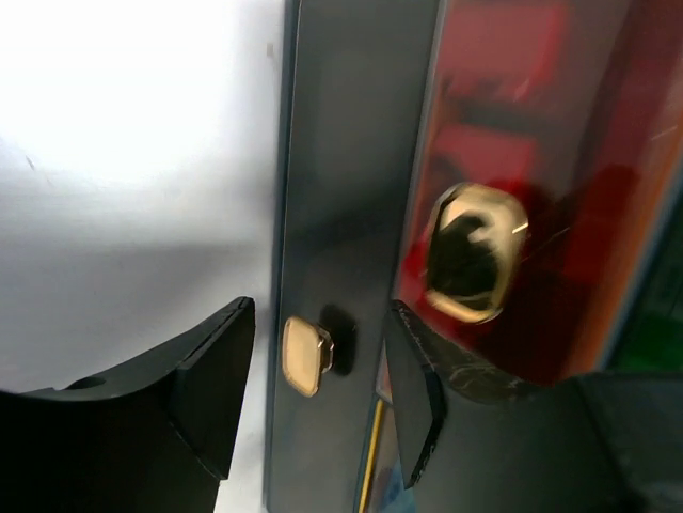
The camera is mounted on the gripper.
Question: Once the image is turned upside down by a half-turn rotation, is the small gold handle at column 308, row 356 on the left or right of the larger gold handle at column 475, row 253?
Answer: right

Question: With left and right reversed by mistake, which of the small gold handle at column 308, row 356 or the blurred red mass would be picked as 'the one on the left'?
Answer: the blurred red mass

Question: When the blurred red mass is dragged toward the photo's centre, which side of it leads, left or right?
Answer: left

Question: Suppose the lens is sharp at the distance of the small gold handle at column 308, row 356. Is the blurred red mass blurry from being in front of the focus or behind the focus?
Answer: in front of the focus

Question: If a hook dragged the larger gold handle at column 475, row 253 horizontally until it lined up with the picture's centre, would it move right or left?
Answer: left

